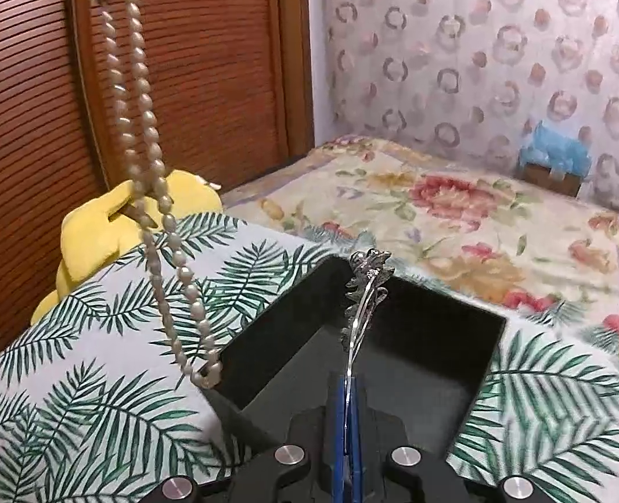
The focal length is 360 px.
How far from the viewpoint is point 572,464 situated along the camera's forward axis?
0.143 metres

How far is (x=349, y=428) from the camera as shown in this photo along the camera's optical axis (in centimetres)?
8.6

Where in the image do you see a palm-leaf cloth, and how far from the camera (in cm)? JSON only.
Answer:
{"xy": [76, 427], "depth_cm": 20.7}

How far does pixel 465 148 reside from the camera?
184.6cm

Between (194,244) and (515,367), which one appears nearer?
(515,367)

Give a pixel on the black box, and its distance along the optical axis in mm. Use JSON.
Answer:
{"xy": [471, 369], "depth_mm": 198}

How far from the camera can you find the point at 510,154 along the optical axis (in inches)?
67.05

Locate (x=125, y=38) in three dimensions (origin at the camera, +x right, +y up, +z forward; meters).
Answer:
(-0.475, 0.553, 0.703)

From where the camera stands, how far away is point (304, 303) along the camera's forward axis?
236 mm

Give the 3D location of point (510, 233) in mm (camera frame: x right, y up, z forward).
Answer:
(545, 62, 872)

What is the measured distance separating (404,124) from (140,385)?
207.9 centimetres

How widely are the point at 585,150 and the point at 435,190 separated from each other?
108.0cm

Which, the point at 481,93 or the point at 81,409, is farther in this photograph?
the point at 481,93

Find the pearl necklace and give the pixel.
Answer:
[144, 148]

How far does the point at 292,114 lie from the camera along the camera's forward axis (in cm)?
138.3

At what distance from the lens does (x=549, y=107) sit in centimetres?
145.2

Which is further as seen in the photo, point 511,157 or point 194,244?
point 511,157

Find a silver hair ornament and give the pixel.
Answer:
(367, 287)

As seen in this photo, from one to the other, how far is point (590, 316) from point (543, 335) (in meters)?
0.536

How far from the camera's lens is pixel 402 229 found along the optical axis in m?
0.910

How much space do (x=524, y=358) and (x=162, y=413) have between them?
0.860 feet
